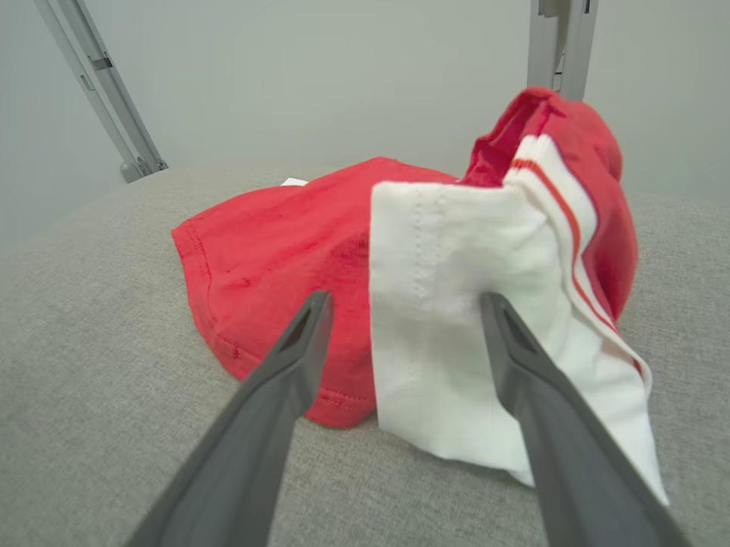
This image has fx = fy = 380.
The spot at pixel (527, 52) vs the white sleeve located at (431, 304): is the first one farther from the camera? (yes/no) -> Yes
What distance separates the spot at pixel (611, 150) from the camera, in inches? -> 4.5
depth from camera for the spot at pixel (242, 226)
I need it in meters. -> 0.302
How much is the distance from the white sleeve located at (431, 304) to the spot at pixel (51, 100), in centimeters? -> 114.7
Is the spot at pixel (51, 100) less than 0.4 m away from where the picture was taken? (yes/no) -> No
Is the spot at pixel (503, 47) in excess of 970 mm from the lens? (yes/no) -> No
